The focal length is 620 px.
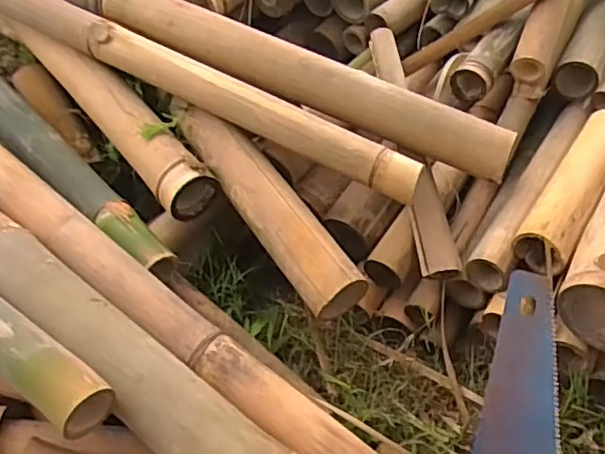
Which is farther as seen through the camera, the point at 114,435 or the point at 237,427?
the point at 114,435

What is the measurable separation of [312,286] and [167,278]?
179mm

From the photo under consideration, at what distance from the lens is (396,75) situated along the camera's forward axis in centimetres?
82.1

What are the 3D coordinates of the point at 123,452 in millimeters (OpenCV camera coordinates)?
(-161, 205, 591)

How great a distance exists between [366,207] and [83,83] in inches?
15.15

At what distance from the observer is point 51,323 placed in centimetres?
57.9

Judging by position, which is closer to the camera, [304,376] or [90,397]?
[90,397]

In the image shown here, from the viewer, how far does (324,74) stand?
2.442 feet

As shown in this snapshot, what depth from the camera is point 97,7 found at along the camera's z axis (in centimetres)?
81.3

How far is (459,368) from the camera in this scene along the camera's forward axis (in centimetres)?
72.5

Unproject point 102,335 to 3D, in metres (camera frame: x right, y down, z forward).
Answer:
(-0.179, 0.099, 0.588)

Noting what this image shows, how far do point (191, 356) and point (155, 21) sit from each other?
428mm

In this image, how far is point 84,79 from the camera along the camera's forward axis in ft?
2.619

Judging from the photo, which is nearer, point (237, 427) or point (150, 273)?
point (237, 427)

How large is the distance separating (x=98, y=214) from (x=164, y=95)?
0.617 ft

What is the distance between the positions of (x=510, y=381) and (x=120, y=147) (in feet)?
1.724

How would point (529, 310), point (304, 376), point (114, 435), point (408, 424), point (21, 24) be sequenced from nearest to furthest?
point (529, 310) → point (114, 435) → point (408, 424) → point (304, 376) → point (21, 24)

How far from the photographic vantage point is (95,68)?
796 mm

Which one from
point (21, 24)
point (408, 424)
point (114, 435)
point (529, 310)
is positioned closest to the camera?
point (529, 310)

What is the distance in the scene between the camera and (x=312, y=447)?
56.0cm

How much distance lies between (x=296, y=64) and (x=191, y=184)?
0.192 metres

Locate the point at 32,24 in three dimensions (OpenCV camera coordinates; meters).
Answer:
(-0.350, -0.266, 0.841)

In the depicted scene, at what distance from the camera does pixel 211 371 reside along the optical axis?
1.947 ft
